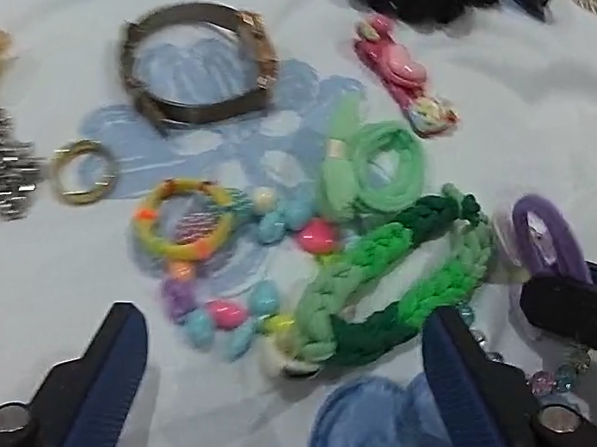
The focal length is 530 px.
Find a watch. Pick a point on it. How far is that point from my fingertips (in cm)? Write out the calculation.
Where the fingertips would meet: at (283, 317), depth ~ 13.1 cm
Watch: at (239, 22), depth ~ 20.7 cm
Ahead = object depth - fingertip depth = 20.7 - 13.1 = 7.6 cm
Right of the fingertips ~ -1.8 cm
Down from the fingertips ~ -9.8 cm
Distance = sqrt(ahead**2 + right**2 + down**2) = sqrt(7.6**2 + (-1.8)**2 + (-9.8)**2) = 12.5 cm
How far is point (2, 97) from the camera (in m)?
0.184
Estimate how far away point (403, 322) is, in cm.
14.3
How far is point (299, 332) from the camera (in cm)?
13.9
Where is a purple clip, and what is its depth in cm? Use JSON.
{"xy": [545, 243], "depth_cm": 16.1}
